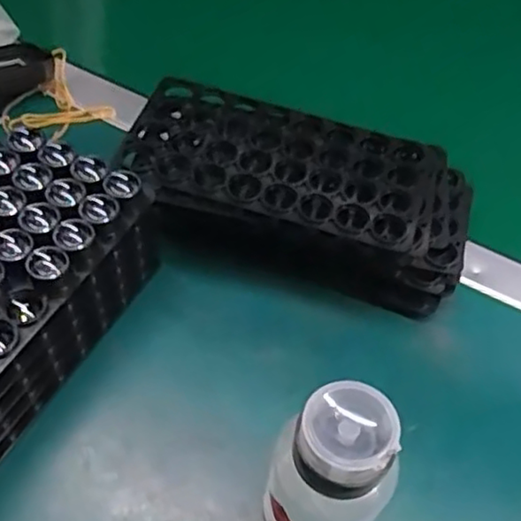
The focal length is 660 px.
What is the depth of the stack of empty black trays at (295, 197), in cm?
46.1
